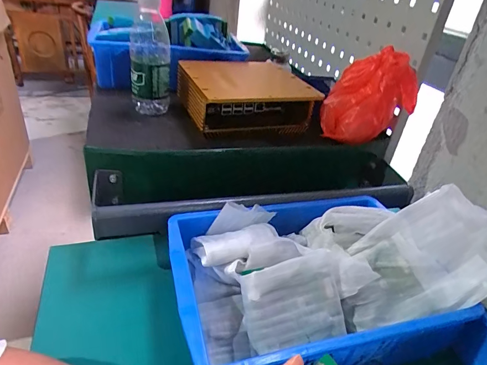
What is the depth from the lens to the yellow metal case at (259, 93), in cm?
58.4
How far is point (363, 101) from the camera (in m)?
0.48
